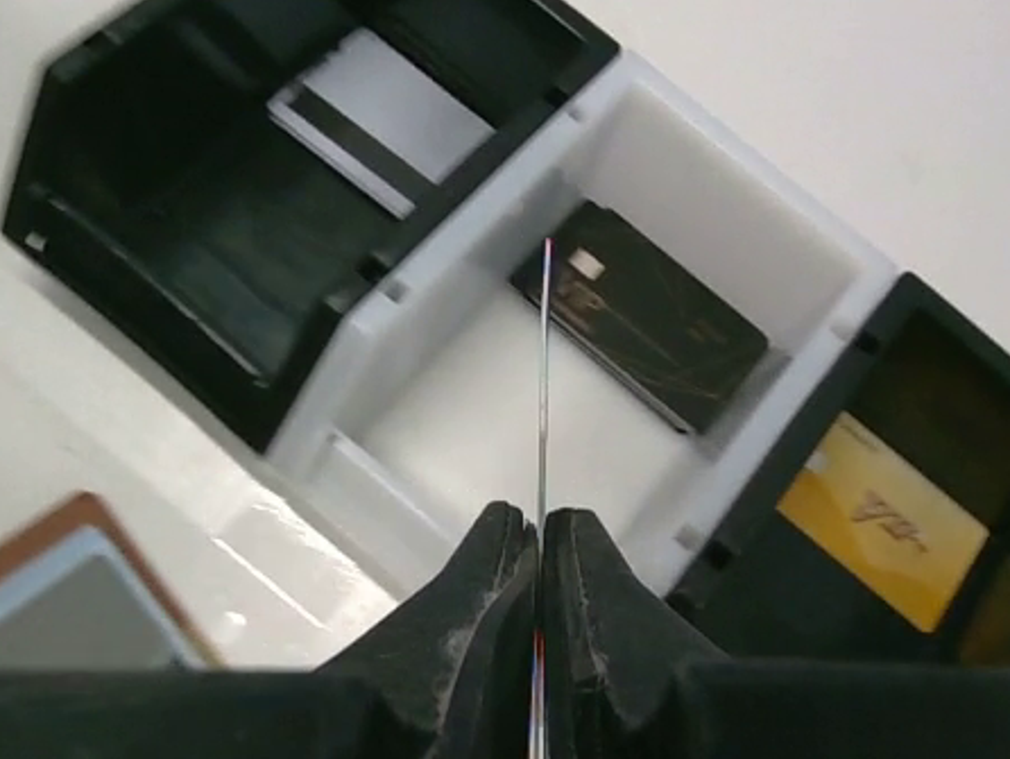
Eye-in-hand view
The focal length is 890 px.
If someone named the wrong side of the gold card at (859, 499) for the dark card at (637, 311) from the camera's view, which side would the error say: right or left?
right
Scanning the photo from left to right, which object comes up first: the gold card at (859, 499) or the dark card at (637, 311)?
the dark card
